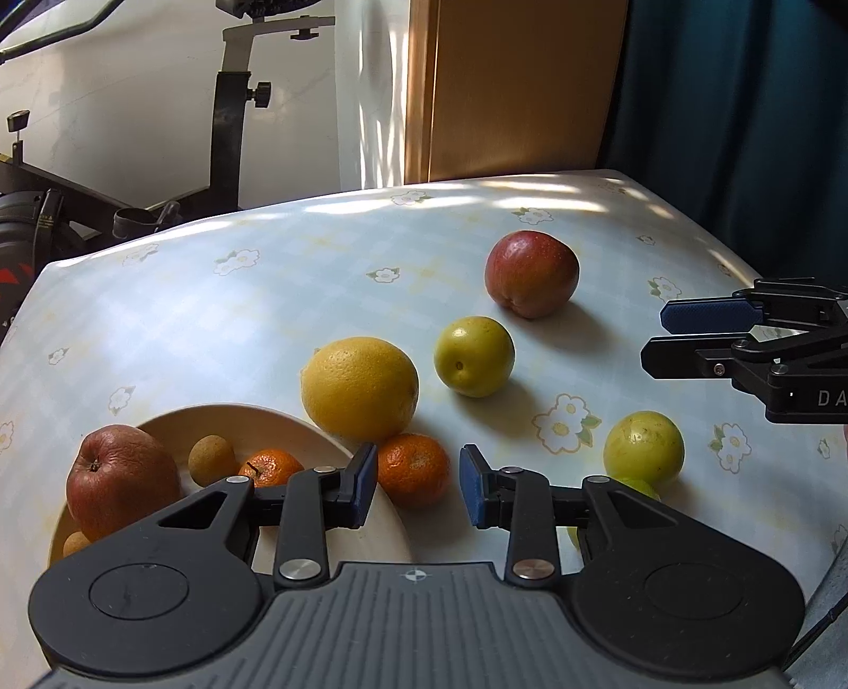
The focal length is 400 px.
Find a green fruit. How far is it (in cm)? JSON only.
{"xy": [475, 350], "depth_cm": 21.1}
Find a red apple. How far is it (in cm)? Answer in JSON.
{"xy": [531, 271], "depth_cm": 25.3}
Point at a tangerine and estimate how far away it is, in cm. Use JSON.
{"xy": [413, 467], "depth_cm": 17.5}
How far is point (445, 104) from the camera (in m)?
0.417
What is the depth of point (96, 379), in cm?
23.0
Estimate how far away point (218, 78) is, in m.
0.498
